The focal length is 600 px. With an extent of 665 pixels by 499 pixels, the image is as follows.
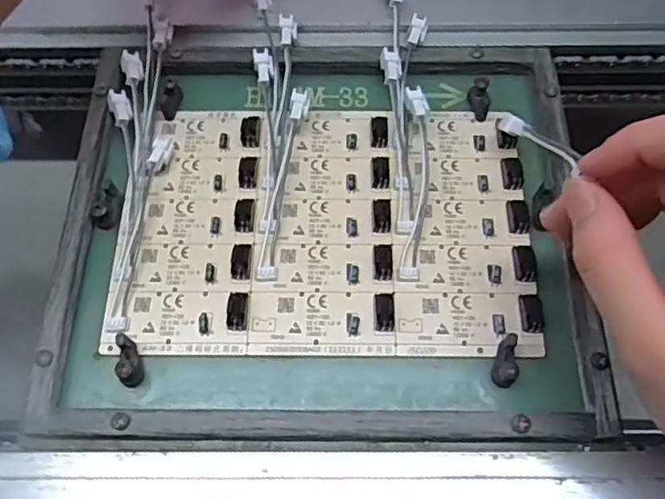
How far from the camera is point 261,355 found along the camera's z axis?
0.866 feet

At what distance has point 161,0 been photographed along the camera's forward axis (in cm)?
33.7

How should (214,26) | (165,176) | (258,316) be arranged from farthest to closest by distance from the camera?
1. (214,26)
2. (165,176)
3. (258,316)

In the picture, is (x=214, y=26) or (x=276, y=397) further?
(x=214, y=26)

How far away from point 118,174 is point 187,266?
6.4 cm

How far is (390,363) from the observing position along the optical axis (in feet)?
0.856

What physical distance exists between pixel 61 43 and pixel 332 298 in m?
0.211

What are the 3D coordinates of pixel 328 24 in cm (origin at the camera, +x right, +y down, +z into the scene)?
(-0.2, -12.4, 33.0)

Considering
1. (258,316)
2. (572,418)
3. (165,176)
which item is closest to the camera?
(572,418)

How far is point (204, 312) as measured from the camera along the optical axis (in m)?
0.270

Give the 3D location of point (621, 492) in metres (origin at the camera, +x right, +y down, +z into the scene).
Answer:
(0.111, 0.093, 0.230)

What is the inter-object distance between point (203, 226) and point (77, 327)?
72 mm

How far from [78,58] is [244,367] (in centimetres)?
20.6

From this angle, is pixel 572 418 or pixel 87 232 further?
pixel 87 232

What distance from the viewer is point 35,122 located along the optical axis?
1.440ft

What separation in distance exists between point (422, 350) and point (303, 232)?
0.078 metres

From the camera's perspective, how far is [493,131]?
1.010 ft

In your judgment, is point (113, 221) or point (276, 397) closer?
point (276, 397)

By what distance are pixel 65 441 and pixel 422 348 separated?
0.510 ft

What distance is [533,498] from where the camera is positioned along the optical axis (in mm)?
230

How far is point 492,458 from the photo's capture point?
24.0cm

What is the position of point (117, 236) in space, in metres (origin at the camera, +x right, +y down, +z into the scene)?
(-0.103, -0.006, 0.287)

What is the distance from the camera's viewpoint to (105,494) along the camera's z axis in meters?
0.230
